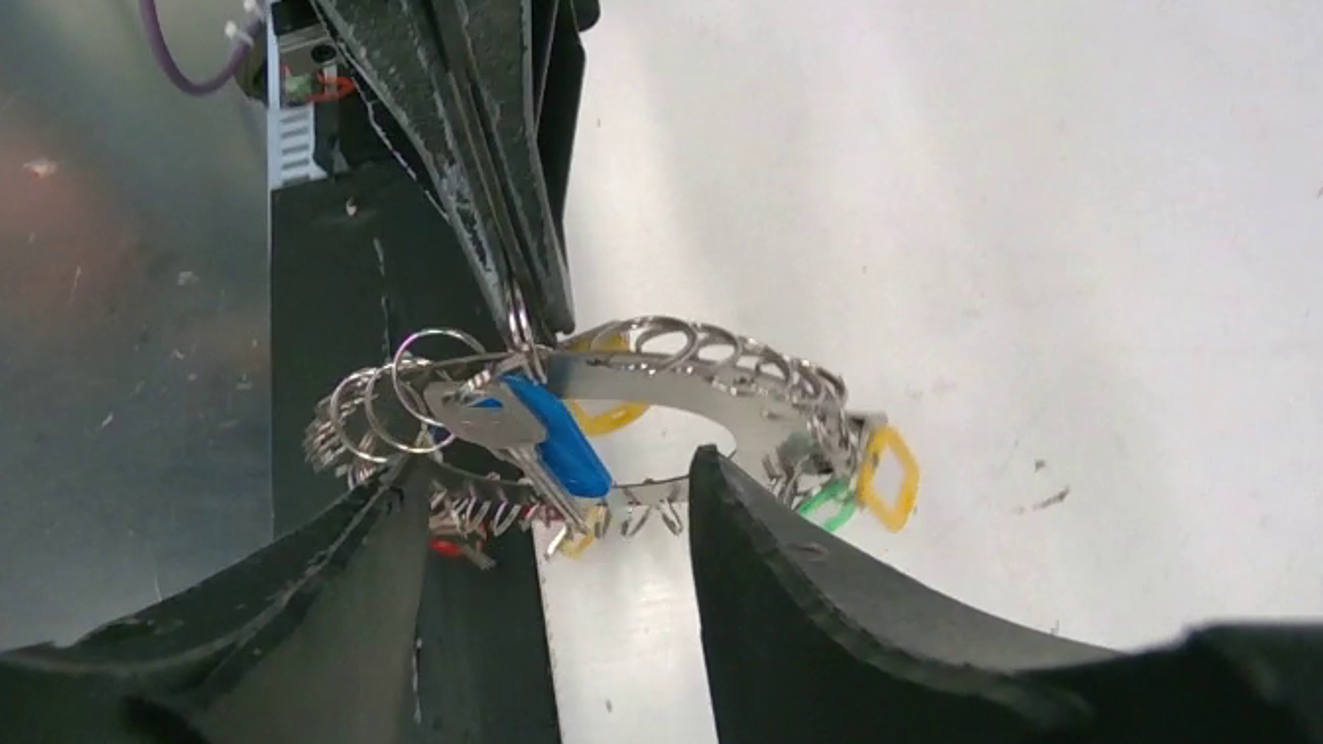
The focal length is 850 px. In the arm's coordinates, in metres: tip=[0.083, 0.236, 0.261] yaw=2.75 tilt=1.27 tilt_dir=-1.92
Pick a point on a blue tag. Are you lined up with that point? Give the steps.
Blue tag: at (554, 445)
Spot straight below the gripper: (580, 507)
Gap right in the picture ~ -0.004 m
Gap up in the picture ~ 0.009 m
Picture right, in the arm's axes = (cos(yaw), sin(yaw)) = (cos(2.75), sin(2.75)) = (-0.924, 0.382)
Picture up, in the arm's axes = (-sin(yaw), cos(yaw)) = (-0.382, -0.924)
Move = gap right * picture right + gap up * picture up = -0.004 * (-0.924, 0.382) + 0.009 * (-0.382, -0.924) = (0.000, -0.010) m
New position = tip + move = (0.083, 0.236) + (0.000, -0.010) = (0.083, 0.226) m
Length of the move = sqrt(0.000**2 + (-0.010)**2) = 0.010 m
Lined up (within 0.02 m)? 0.010 < 0.02, so yes
